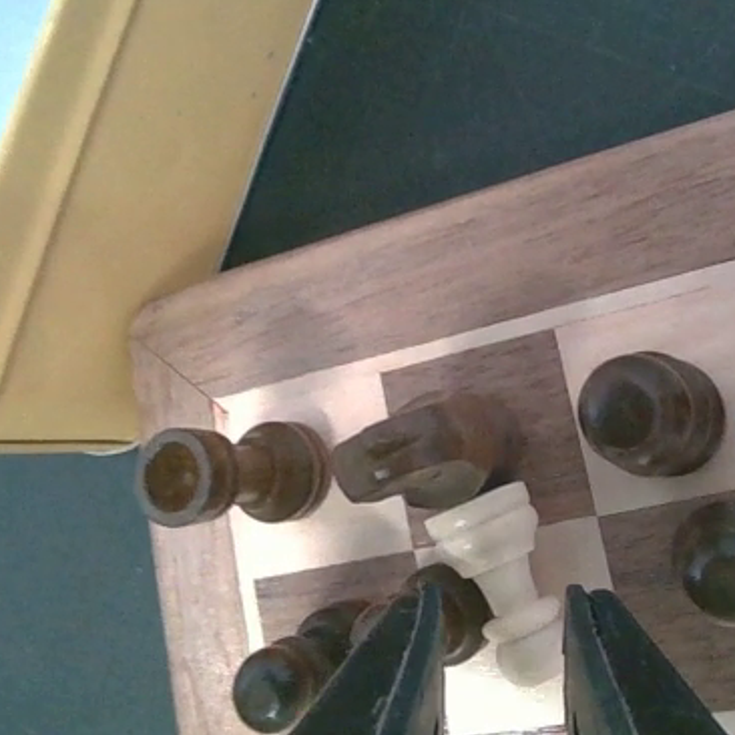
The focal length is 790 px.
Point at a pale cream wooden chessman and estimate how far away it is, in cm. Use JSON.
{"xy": [484, 537], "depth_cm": 11.0}
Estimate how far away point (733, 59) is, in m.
0.14
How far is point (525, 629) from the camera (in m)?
0.11
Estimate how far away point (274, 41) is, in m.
0.17
